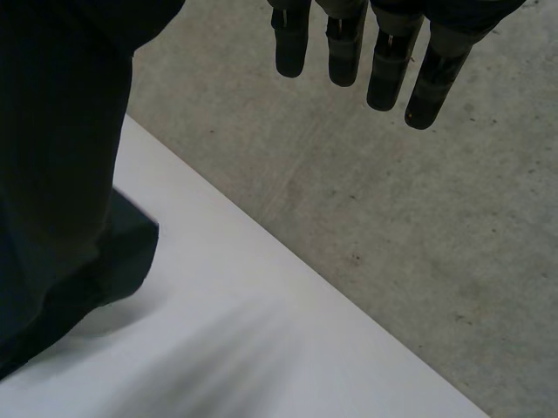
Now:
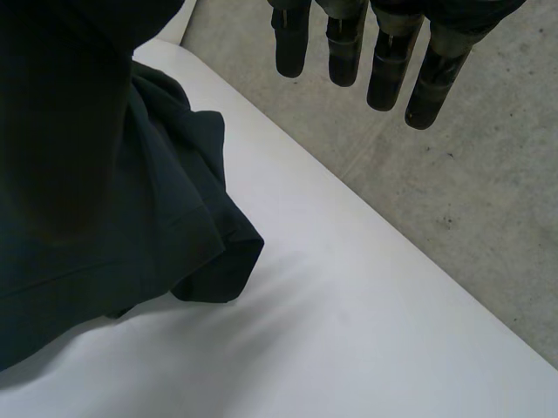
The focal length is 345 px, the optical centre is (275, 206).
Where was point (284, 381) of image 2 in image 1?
out of view
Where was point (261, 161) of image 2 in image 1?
[173, 211]
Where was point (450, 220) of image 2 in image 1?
[358, 257]
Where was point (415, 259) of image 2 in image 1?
[328, 297]
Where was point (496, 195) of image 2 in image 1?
[393, 232]
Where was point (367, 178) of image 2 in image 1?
[282, 220]
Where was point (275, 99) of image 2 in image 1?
[193, 147]
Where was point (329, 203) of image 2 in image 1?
[242, 248]
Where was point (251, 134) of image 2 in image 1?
[166, 183]
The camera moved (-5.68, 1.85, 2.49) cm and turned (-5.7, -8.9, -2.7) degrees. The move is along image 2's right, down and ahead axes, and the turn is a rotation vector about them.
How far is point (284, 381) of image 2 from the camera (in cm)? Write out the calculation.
In image 1: out of view, so can't triangulate
Depth by eye ≈ 26.8 cm
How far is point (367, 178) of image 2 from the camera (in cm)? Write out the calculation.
In image 1: (282, 220)
Lens distortion: small
With the camera's turn undone = (282, 220) rotated by (5.7, 8.9, 2.7) degrees = (336, 187)
Parallax in x = 336 - 367 = -31 px
Pixels from centre = 336 - 275 = 61 px
Depth = (focal length * move right - pixels from centre * move ahead) / parallax = (345 * (-5.68) - 61 * 2.49) / (-31) = (-1959.6 - 151.89) / (-31) = -2111.49 / (-31) = 68.1 cm
